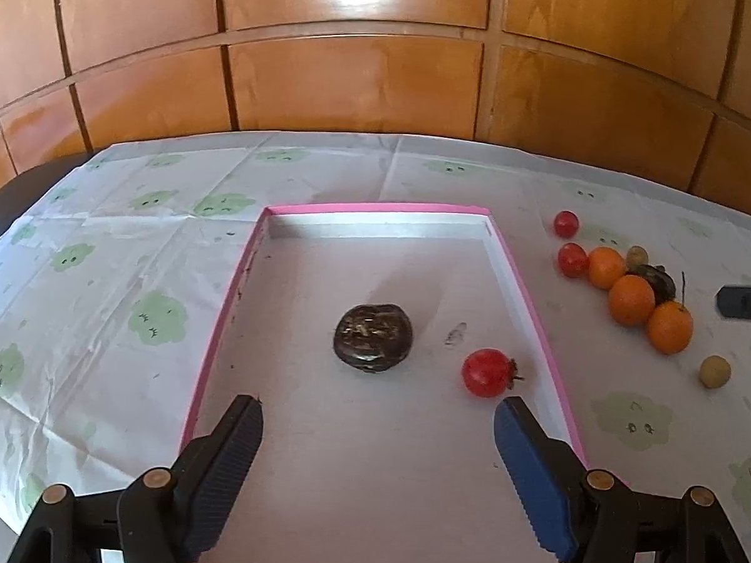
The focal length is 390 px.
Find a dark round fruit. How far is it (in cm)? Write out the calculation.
Position in the image: (374, 339)
Opposite edges: (333, 338), (413, 338)
Size in the image = 413 - 333 = 80 px
True size ≈ 4.5 cm
Distance = focal length · true size / size in the image = 390 · 4.5 / 80 = 21.9 cm
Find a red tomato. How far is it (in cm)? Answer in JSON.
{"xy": [485, 372], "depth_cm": 19.7}
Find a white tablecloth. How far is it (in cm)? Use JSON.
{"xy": [86, 299], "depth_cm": 27.0}
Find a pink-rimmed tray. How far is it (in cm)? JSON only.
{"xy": [525, 312], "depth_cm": 22.7}
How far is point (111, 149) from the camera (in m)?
0.542
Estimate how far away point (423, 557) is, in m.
0.146
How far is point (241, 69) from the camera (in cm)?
47.5
